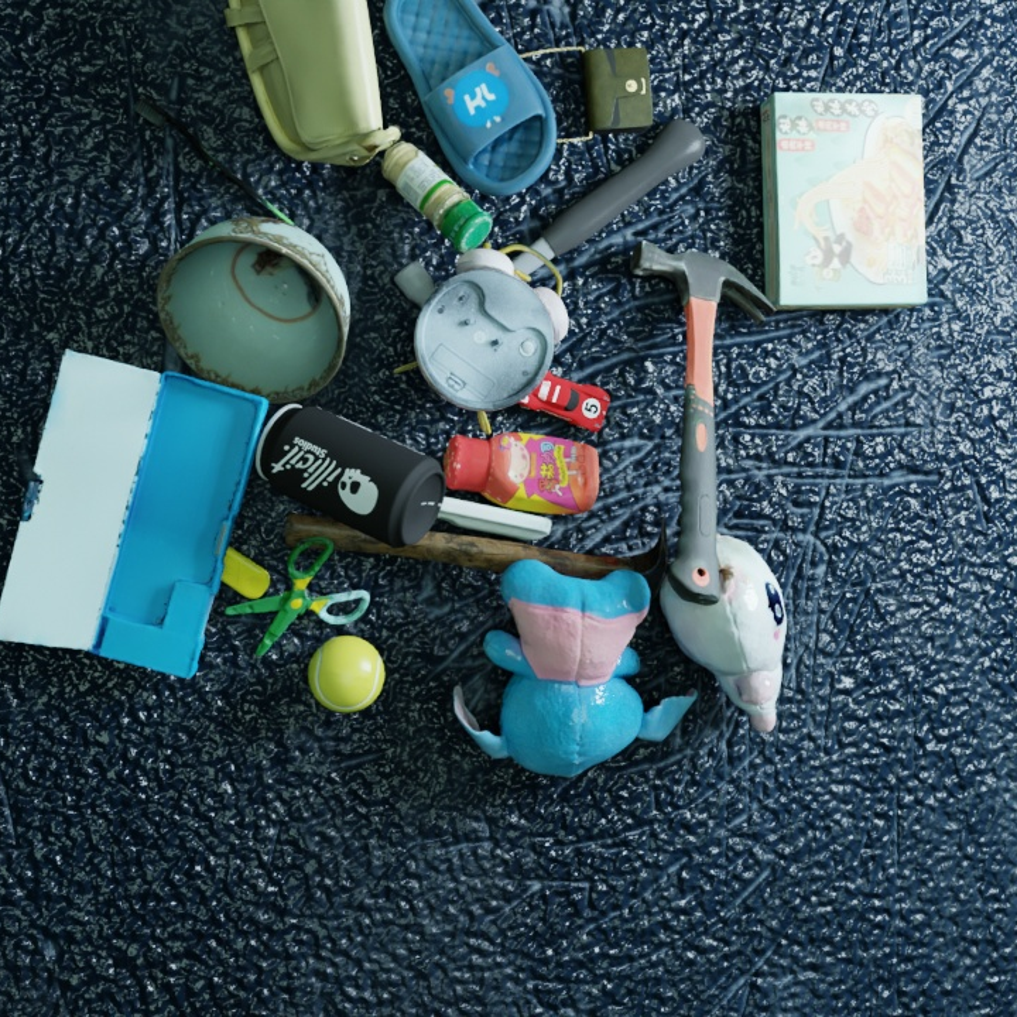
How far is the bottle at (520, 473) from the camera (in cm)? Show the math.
Edge pixels: (442, 462), (599, 482)
Actual span across the view: about 13.9 cm
Apparent span = sqrt((599 - 442)^2 + (482 - 462)^2) = 158 px
Focal length: about 1300 px
Distance = focal length * actual span / apparent span = 1300 * 13.9 / 158 = 114.4 cm
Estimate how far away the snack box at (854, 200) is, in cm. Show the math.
Edge pixels: (843, 94), (843, 309)
Actual span across the view: about 19.8 cm
Apparent span = 309 - 94 = 215 px
Distance = focal length * actual span / apparent span = 1300 * 19.8 / 215 = 119.7 cm
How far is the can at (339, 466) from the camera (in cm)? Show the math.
Edge pixels: (261, 434), (438, 515)
Actual span across the view: about 16.2 cm
Apparent span = sqrt((438 - 261)^2 + (515 - 434)^2) = 195 px
Distance = focal length * actual span / apparent span = 1300 * 16.2 / 195 = 108.0 cm
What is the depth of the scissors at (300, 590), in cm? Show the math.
Edge pixels: (226, 614), (331, 540)
Actual span across the view: about 11.1 cm
Apparent span = sqrt((331 - 226)^2 + (614 - 540)^2) = 128 px
Distance = focal length * actual span / apparent span = 1300 * 11.1 / 128 = 112.7 cm
